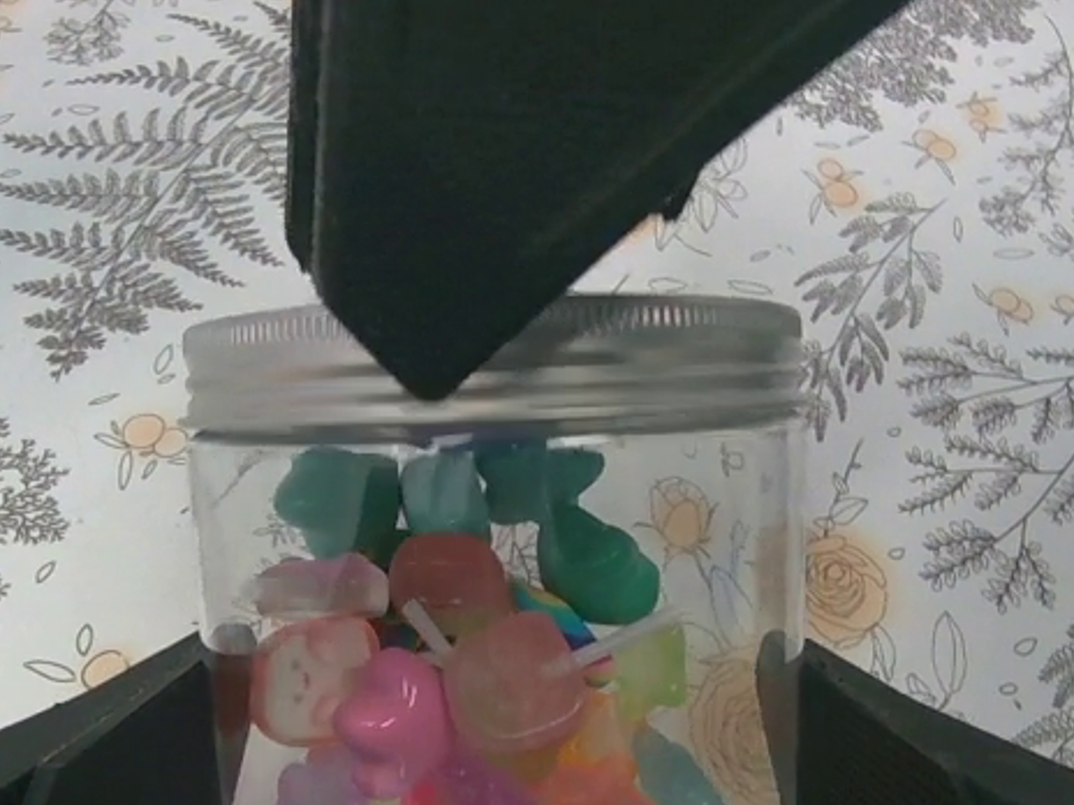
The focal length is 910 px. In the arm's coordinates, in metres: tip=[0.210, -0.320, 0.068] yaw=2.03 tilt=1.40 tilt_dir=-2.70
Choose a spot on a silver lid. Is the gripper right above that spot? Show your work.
Silver lid: pixel (602, 364)
Spot straight below the gripper: (501, 645)
Error right in the picture ≈ 0.003 m
Error up in the picture ≈ 0.006 m
Picture right, in the arm's axes = (cos(yaw), sin(yaw)) = (cos(2.03), sin(2.03)) = (-0.443, 0.896)
Picture up, in the arm's axes = (-sin(yaw), cos(yaw)) = (-0.896, -0.443)
Move = error right × picture right + error up × picture up = 0.003 × (-0.443, 0.896) + 0.006 × (-0.896, -0.443) = (-0.007, 0.000) m
New position = tip + move = (0.210, -0.320) + (-0.007, 0.000) = (0.203, -0.320) m
Distance to move = √((-0.007)² + 0.000²) = 0.007 m
Lined up (within 0.02 m)? 0.007 < 0.02, so yes
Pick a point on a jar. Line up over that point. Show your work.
Jar: pixel (494, 607)
Spot straight below the gripper: (501, 645)
Error right in the picture ≈ -0.007 m
Error up in the picture ≈ -0.019 m (measured in the arm's xy plane; from this camera angle, the point appears above the landing spot)
Picture right, in the arm's axes = (cos(yaw), sin(yaw)) = (cos(2.03), sin(2.03)) = (-0.443, 0.896)
Picture up, in the arm's axes = (-sin(yaw), cos(yaw)) = (-0.896, -0.443)
Move = error right × picture right + error up × picture up = -0.007 × (-0.443, 0.896) + (-0.019) × (-0.896, -0.443) = (0.020, 0.002) m
New position = tip + move = (0.210, -0.320) + (0.020, 0.002) = (0.230, -0.318) m
Distance to move = √(0.020² + 0.002²) = 0.02010 m
Lined up to begin with (within 0.02 m)? 0.02010 ≥ 0.02, so no
